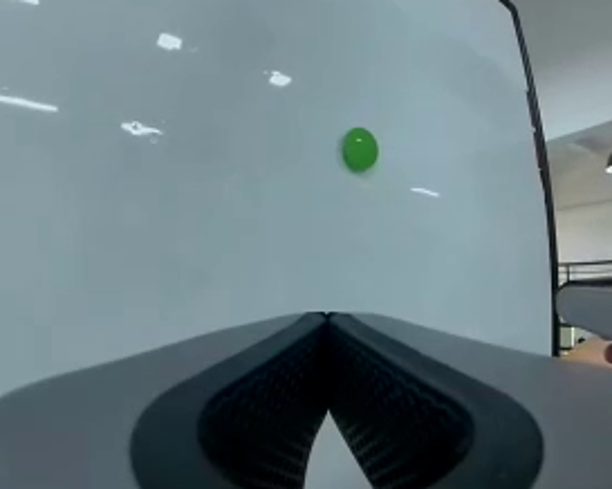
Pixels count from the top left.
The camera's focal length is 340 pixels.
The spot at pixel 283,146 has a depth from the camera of 200 millimetres.
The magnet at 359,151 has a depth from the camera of 226 millimetres.
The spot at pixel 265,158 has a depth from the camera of 194 millimetres.
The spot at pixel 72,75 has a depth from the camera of 139 millimetres.
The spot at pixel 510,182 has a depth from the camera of 337 millimetres.
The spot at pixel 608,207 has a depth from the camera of 4496 millimetres.
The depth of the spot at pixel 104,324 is 156 millimetres.
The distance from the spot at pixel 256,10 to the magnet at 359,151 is 121 millimetres.
